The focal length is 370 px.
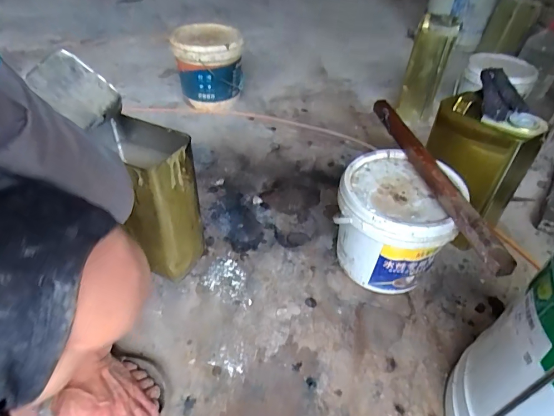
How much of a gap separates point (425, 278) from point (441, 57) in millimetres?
588

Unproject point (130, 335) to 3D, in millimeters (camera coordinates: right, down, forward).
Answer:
(-238, 208, 609)

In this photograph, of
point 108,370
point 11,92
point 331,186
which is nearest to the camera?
point 11,92

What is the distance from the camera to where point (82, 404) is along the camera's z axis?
446 mm

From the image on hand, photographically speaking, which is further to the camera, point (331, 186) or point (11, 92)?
point (331, 186)

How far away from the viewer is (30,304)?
0.195 meters

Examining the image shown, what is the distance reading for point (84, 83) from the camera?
0.549 metres

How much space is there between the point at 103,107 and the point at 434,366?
64.2 centimetres

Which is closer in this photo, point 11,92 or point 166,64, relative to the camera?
point 11,92

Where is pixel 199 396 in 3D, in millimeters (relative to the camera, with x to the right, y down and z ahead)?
(-113, 277, 550)

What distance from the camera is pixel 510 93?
645mm

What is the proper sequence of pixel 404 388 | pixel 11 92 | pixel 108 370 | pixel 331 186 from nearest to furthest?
pixel 11 92 < pixel 108 370 < pixel 404 388 < pixel 331 186

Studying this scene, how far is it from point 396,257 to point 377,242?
0.047 m

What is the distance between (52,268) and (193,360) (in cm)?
44.0

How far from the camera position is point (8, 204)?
0.215 m

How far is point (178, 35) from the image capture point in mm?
1111

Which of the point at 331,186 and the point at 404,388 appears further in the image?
the point at 331,186

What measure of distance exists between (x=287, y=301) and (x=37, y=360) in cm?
47.6

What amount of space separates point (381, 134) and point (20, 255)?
38.50 inches

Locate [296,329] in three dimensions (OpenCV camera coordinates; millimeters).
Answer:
(33, 203, 624)

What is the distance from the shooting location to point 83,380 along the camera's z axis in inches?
18.33

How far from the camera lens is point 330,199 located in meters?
0.863

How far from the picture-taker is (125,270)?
0.249 meters
